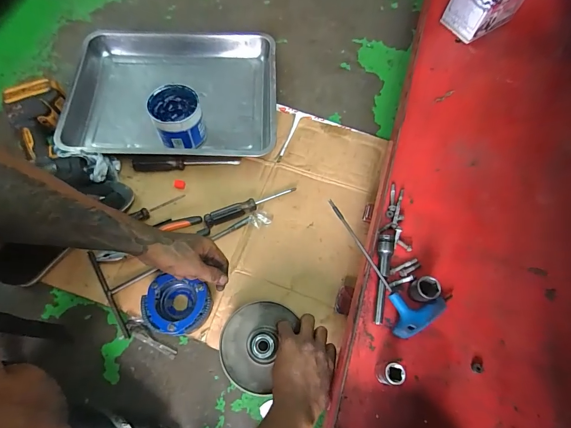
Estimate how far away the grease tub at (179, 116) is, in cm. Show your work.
Opposite edges: (176, 84), (176, 148)
Physical size ≈ 13.2 cm
Apparent size = 148 - 84 = 64 px
Focal length ≈ 320 px
Distance from the camera = focal length * physical size / apparent size = 320 * 13.2 / 64 = 66.0 cm
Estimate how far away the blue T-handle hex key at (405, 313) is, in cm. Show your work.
Opposite edges: (328, 203), (447, 303)
Physical size ≈ 21.3 cm
Apparent size = sqrt((447 - 328)^2 + (303 - 203)^2) = 155 px
Distance from the camera = focal length * physical size / apparent size = 320 * 21.3 / 155 = 44.0 cm
